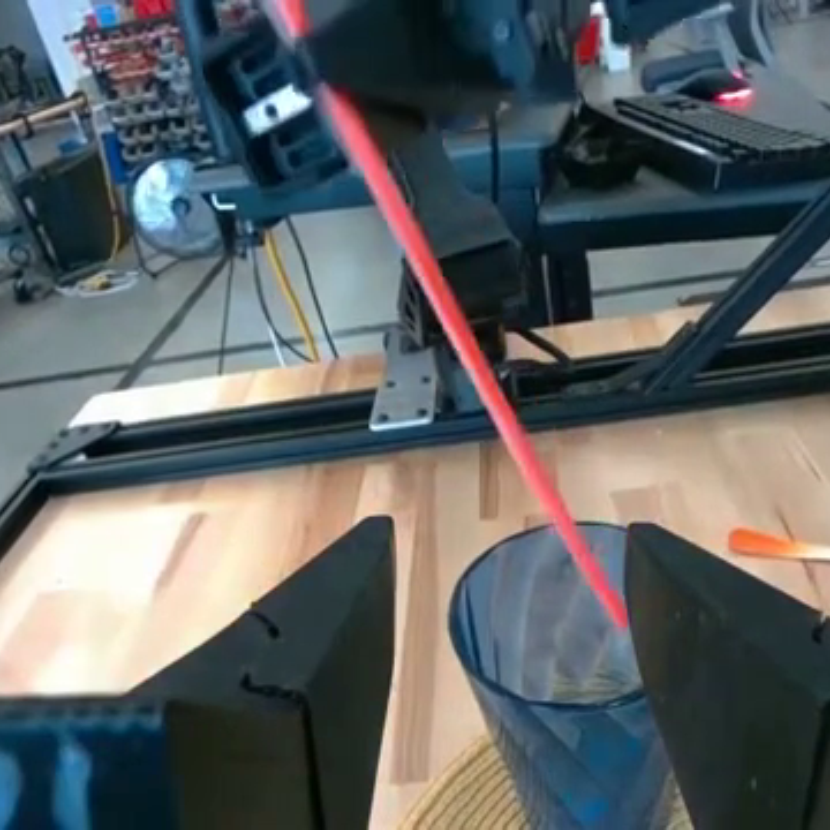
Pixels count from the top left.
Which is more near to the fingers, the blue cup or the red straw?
red straw
